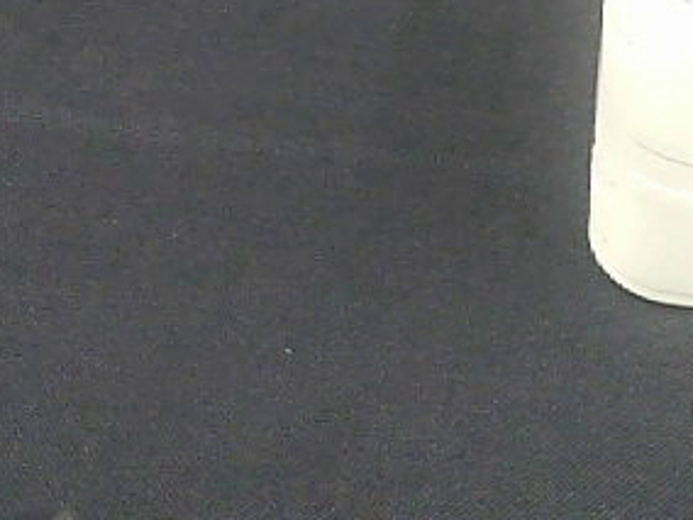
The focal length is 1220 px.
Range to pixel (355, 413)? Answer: Approximately 41.9 centimetres.
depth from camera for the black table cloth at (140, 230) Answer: Approximately 47.6 centimetres.
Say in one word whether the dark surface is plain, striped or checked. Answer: Plain
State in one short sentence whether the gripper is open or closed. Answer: The gripper can't be seen clearly in this photo, so I can't tell whether it is open or closed.
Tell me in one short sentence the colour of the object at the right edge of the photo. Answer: The object at the right edge is white.
